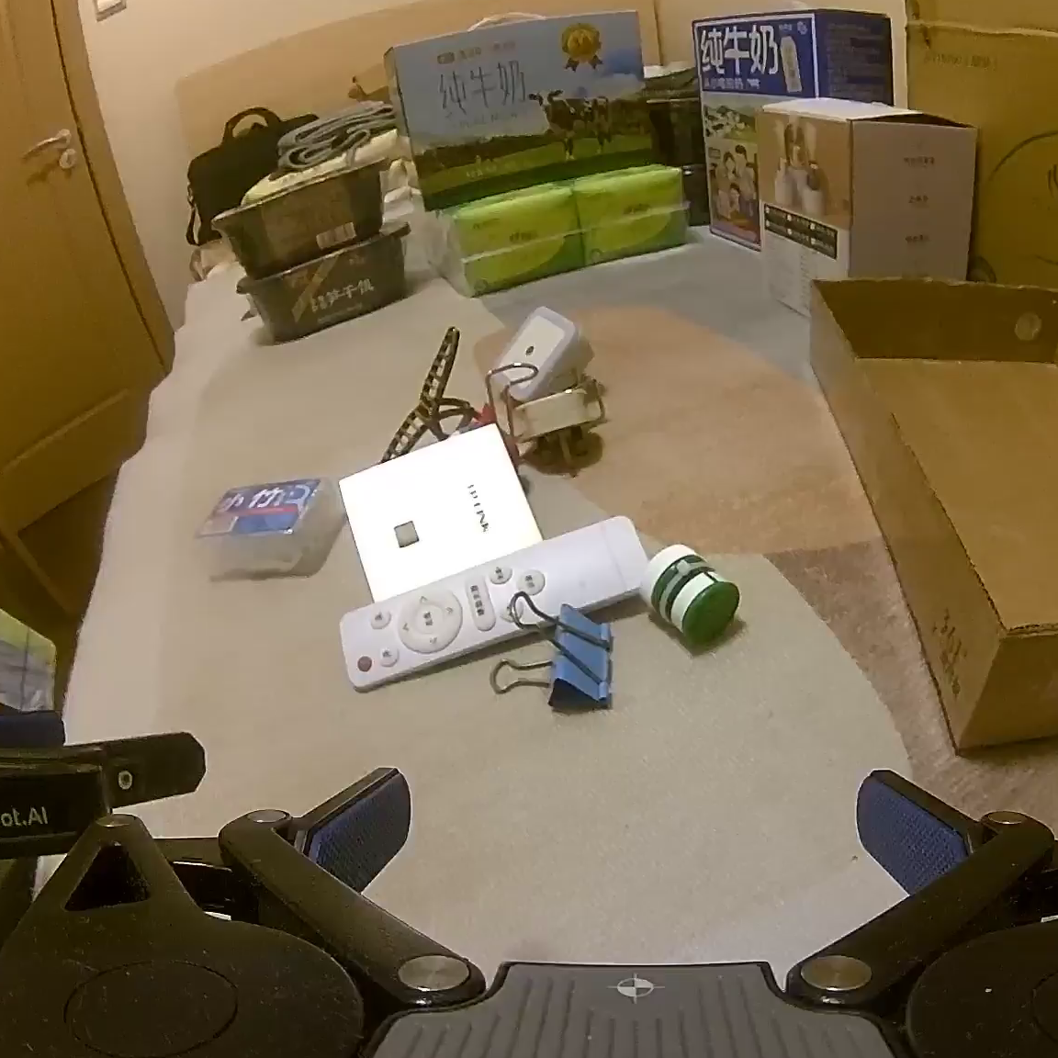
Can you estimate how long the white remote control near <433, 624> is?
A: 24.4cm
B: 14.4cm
B: 14.4cm

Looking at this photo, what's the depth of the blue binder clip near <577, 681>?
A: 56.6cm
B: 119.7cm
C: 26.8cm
C: 26.8cm

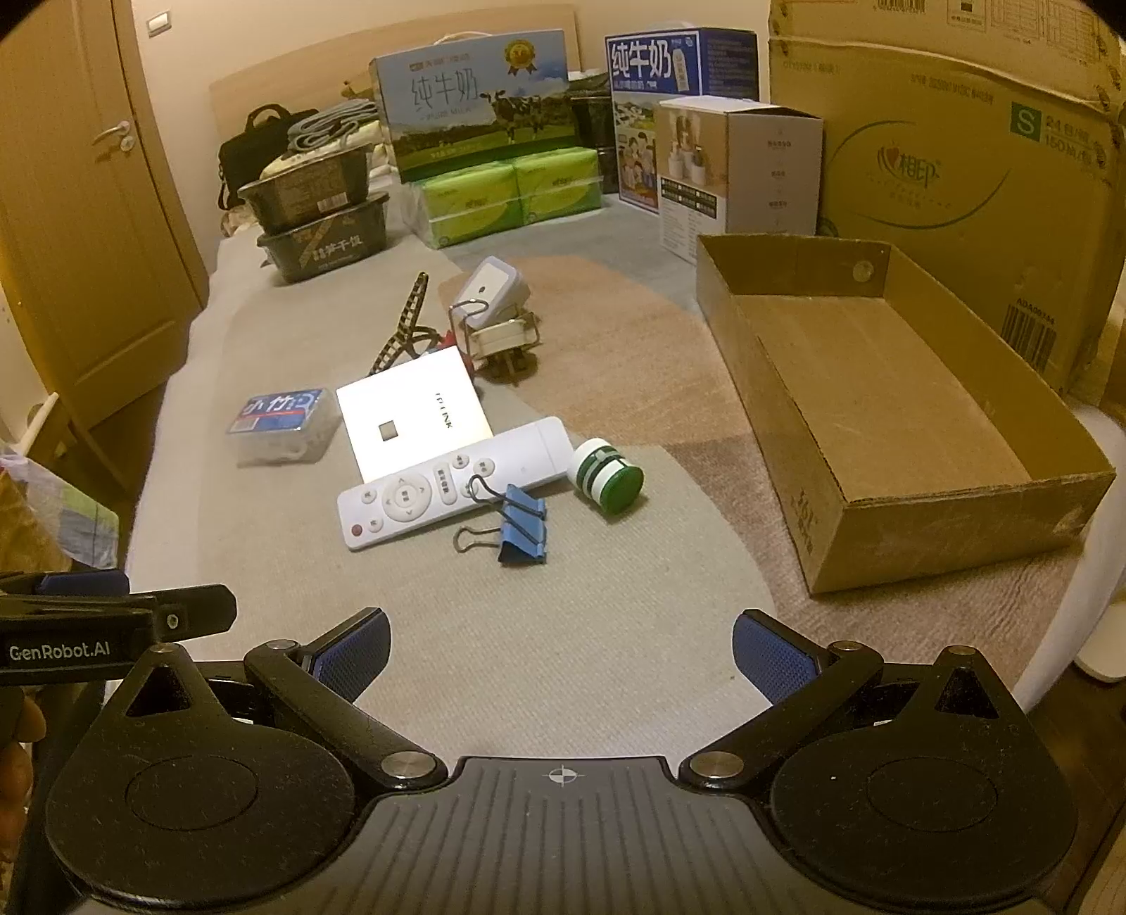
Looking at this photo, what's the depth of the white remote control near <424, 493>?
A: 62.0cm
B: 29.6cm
B: 29.6cm

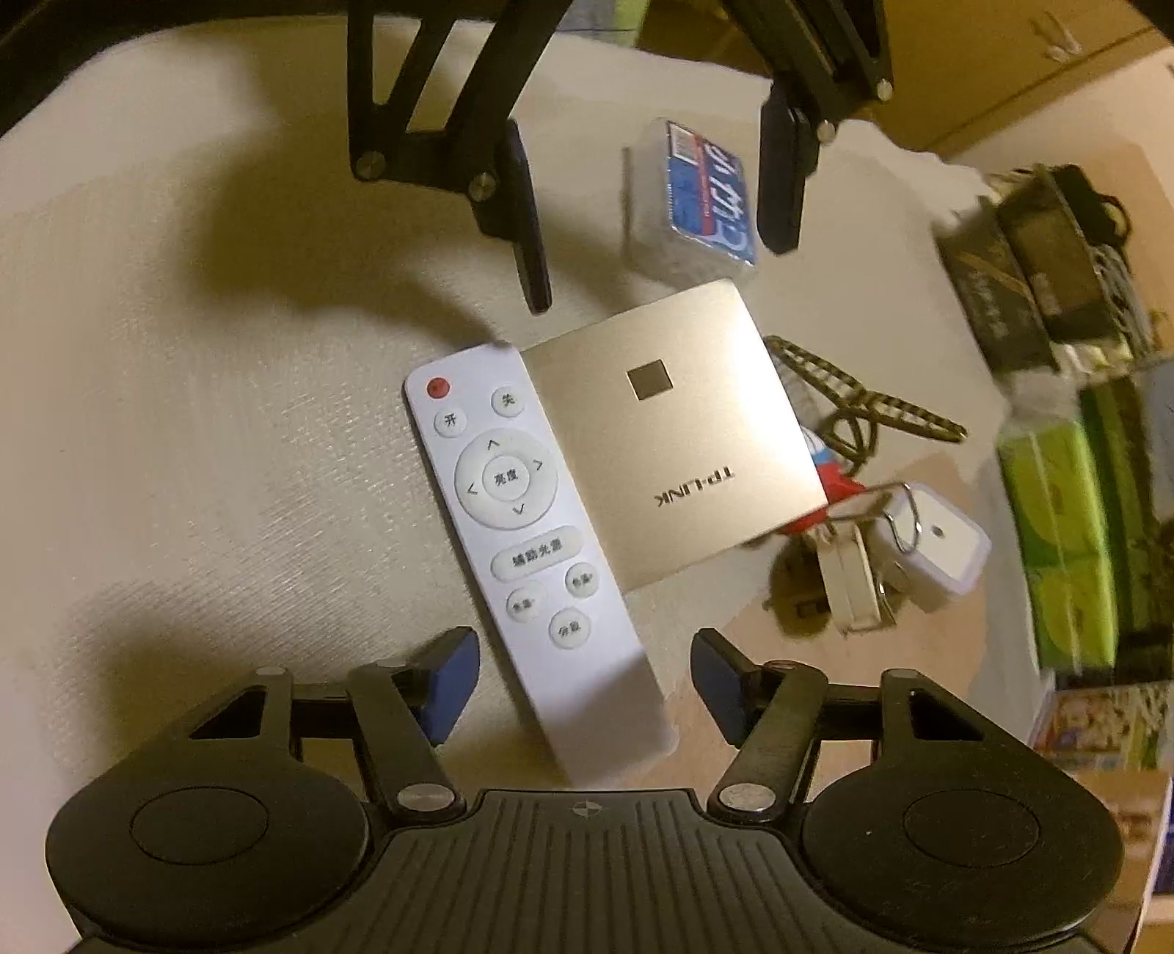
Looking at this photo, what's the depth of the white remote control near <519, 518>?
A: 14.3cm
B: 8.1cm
A: 14.3cm

